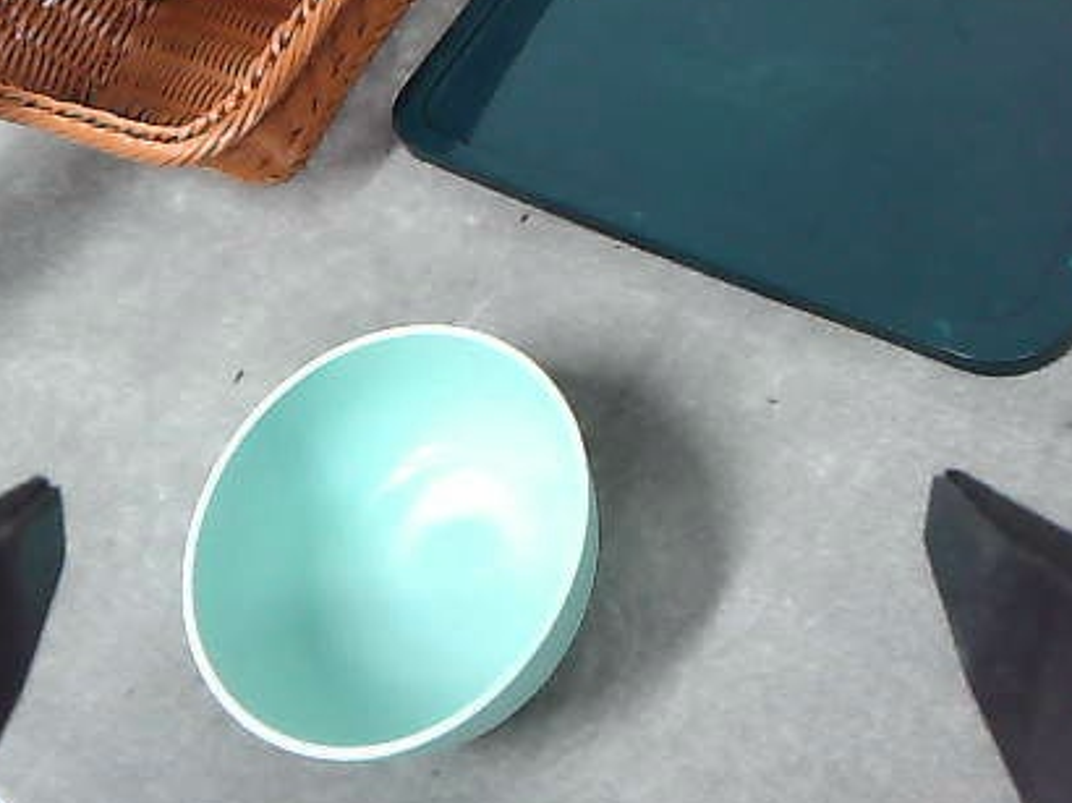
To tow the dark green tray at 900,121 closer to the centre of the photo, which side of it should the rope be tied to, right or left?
Left.
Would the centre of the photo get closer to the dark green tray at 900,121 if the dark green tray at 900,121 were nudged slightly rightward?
No.
